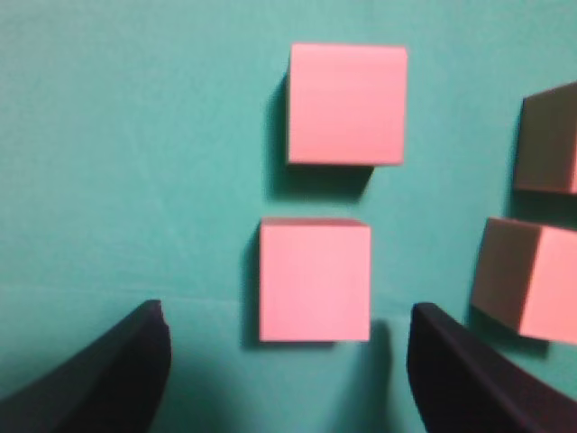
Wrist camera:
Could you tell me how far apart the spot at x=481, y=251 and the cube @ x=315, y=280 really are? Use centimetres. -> The vector from the spot at x=481, y=251 to the cube @ x=315, y=280 has a length of 6.4 centimetres.
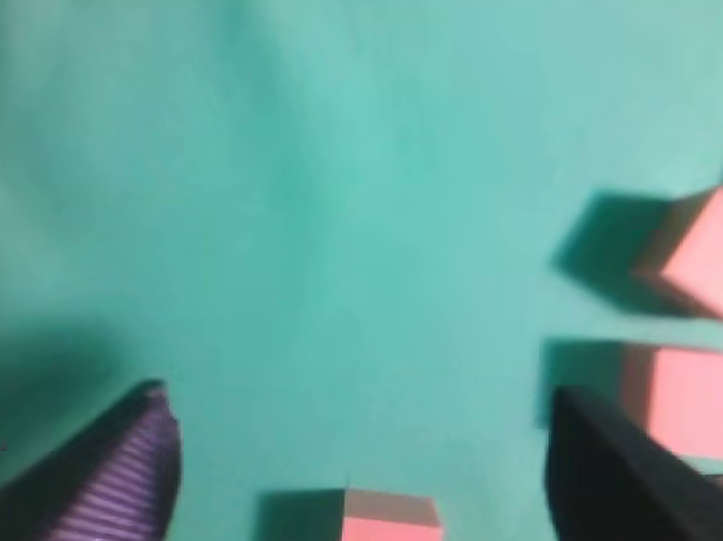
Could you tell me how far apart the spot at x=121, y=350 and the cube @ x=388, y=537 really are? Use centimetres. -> The vector from the spot at x=121, y=350 to the cube @ x=388, y=537 has a length of 10.6 centimetres.
